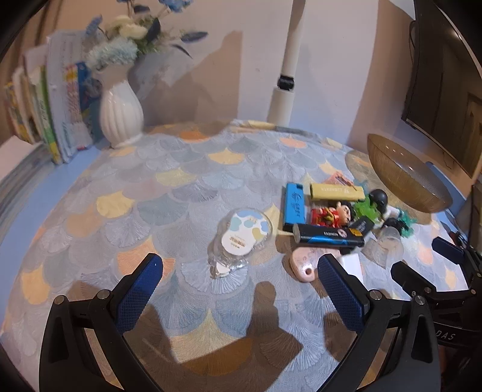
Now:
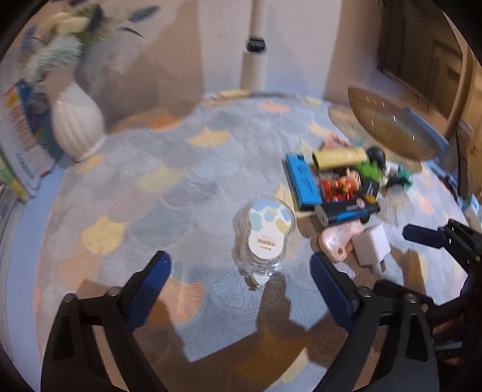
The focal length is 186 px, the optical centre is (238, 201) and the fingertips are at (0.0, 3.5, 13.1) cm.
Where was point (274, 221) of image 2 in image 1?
[251, 228]
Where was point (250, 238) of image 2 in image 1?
[225, 234]
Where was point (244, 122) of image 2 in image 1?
[260, 150]
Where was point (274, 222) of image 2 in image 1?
[251, 229]
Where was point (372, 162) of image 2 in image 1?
[371, 203]
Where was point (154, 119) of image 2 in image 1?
[185, 130]
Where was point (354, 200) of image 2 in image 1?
[336, 228]
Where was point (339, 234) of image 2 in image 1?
[311, 256]
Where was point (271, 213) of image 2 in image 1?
[251, 221]
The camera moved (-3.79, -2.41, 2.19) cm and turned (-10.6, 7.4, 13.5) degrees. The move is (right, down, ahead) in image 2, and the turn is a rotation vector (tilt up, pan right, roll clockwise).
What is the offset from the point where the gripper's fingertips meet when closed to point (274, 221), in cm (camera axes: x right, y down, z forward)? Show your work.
Same point in image 1: (251, 228)
Lens distortion: small
Corrected for the turn = (251, 228) rotated by (10.6, -7.4, -13.5) degrees = (229, 193)
Parallax in x = 229 - 274 = -45 px
Pixels from centre = 229 - 238 = -9 px
Depth = (focal length * move right - pixels from centre * move ahead) / parallax = (186 * (-3.79) - (-9) * 2.19) / (-45) = (-704.94 - (-19.71)) / (-45) = -685.23 / (-45) = 15.2 cm
Right of the camera = (x - centre x) * depth / focal length = (274 - 238) * 15.2 / 186 = 2.9 cm
Down from the camera = (y - centre y) * depth / focal length = (221 - 201) * 15.2 / 186 = 1.6 cm
Offset = (right, down, depth) - fingertips = (2.9, 1.6, 15.2) - (0.0, 3.5, 13.1) = (2.9, -1.9, 2.1) cm
Between the fingers? no
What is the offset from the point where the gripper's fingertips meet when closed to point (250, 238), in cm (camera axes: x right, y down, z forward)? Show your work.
Same point in image 1: (225, 234)
Lens distortion: small
Corrected for the turn = (225, 234) rotated by (10.6, -7.4, -13.5) degrees = (205, 205)
Parallax in x = 205 - 250 = -45 px
Pixels from centre = 205 - 238 = -33 px
Depth = (focal length * move right - pixels from centre * move ahead) / parallax = (186 * (-3.79) - (-33) * 2.19) / (-45) = (-704.94 - (-72.27)) / (-45) = -632.67 / (-45) = 14.1 cm
Right of the camera = (x - centre x) * depth / focal length = (250 - 238) * 14.1 / 186 = 0.9 cm
Down from the camera = (y - centre y) * depth / focal length = (238 - 201) * 14.1 / 186 = 2.8 cm
Offset = (right, down, depth) - fingertips = (0.9, 2.8, 14.1) - (0.0, 3.5, 13.1) = (0.9, -0.7, 1.0) cm
Between the fingers? maybe
